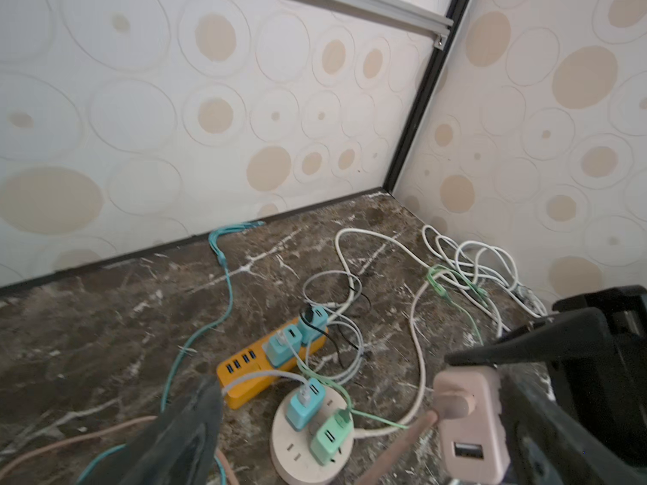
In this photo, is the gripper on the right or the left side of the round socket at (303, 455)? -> right
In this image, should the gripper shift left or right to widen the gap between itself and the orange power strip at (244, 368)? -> right
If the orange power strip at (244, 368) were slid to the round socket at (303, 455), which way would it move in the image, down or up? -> down
